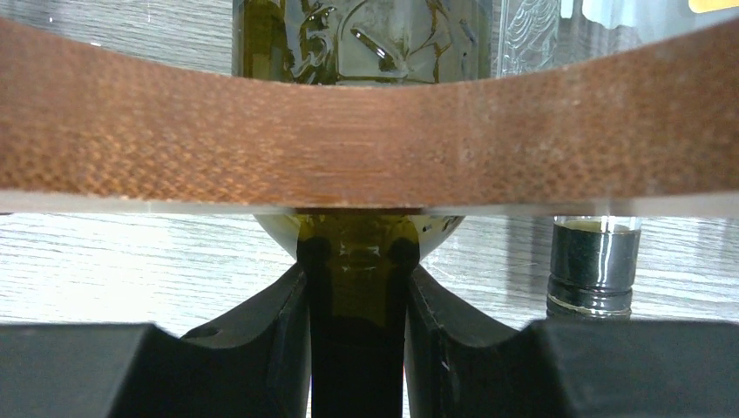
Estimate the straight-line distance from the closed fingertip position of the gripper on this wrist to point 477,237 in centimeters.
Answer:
6.4

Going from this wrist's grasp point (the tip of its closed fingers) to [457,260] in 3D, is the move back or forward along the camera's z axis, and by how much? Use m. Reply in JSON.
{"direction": "forward", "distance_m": 0.030}

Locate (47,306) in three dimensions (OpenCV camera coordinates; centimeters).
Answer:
(-14.6, 4.3, 17.1)

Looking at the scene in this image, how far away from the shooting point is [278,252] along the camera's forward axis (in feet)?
0.576

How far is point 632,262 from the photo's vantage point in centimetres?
13.7

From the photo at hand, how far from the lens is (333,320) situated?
4.27 inches

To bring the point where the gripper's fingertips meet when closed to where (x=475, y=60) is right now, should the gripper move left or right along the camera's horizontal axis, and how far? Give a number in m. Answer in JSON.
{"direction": "right", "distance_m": 0.035}

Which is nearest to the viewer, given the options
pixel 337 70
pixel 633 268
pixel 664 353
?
pixel 664 353

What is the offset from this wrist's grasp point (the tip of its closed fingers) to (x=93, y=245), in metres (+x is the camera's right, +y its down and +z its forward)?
(-0.121, -0.004, 0.022)

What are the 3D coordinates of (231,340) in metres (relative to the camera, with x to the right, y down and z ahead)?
(-0.022, 0.021, 0.061)

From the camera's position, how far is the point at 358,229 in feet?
0.344

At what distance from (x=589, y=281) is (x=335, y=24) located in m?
0.122

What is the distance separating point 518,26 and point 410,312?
14.7cm

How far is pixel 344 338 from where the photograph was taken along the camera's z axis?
10.9 centimetres

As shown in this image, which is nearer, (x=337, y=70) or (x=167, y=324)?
(x=337, y=70)

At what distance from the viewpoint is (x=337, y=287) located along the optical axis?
0.108 meters

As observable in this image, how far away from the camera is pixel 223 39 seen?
0.169 m

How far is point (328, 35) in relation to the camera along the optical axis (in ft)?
0.326

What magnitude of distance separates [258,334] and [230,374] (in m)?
0.015

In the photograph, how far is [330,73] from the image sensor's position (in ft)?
0.328

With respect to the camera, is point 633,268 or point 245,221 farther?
point 245,221

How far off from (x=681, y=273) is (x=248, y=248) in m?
0.211

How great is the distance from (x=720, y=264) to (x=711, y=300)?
0.019m

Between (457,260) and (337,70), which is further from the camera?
(457,260)

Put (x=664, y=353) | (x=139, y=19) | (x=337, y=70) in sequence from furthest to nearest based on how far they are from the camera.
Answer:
(x=139, y=19) > (x=337, y=70) > (x=664, y=353)

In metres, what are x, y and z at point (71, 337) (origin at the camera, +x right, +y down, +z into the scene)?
(-0.026, 0.011, 0.033)

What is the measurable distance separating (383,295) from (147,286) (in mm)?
124
